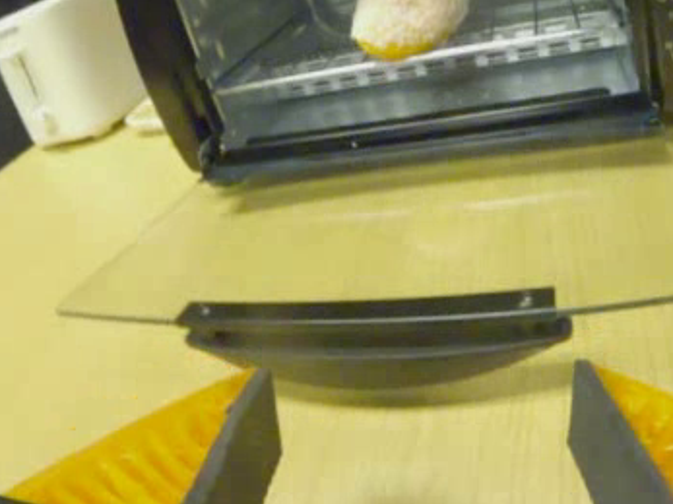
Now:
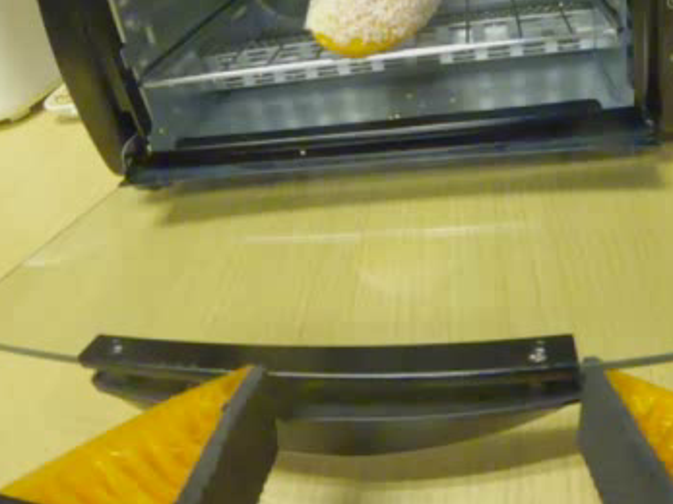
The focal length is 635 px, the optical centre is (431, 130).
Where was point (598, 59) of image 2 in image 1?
[616, 54]
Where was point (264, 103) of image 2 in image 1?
[323, 108]
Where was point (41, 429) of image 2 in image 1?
[125, 378]
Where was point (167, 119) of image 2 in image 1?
[238, 122]
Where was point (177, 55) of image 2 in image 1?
[245, 67]
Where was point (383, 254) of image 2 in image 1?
[423, 227]
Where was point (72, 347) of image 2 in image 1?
[169, 313]
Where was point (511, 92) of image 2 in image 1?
[540, 87]
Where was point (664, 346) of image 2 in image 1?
[657, 292]
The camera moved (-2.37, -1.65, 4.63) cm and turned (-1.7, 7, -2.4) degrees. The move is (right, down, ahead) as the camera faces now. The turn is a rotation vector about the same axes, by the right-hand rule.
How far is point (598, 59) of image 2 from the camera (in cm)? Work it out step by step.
Same point in image 1: (616, 54)
Lens distortion: too large to triangulate
Estimated depth ~ 32.1 cm
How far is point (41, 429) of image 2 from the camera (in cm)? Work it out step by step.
Same point in image 1: (125, 378)
Lens distortion: too large to triangulate
Estimated depth ~ 18.7 cm
